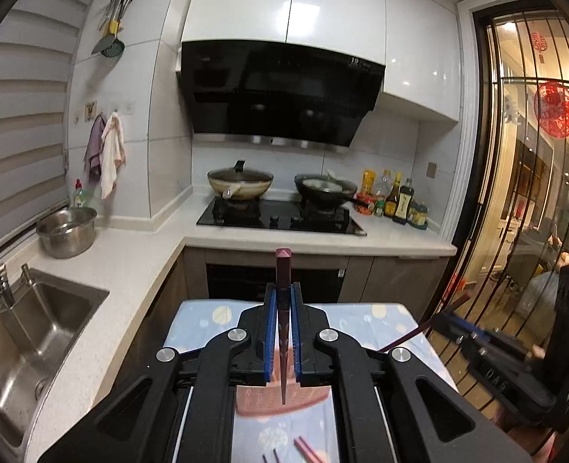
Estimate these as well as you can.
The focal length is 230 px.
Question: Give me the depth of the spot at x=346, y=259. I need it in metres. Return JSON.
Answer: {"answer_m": 0.958}

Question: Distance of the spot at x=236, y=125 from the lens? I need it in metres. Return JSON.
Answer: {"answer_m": 1.137}

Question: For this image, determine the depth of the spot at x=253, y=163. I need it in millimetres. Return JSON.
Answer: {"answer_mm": 1324}

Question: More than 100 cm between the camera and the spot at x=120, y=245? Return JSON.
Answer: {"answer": false}

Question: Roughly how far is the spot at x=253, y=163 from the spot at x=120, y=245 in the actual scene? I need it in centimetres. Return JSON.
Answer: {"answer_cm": 88.0}

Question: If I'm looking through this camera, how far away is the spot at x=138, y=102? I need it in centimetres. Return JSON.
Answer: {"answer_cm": 62.4}

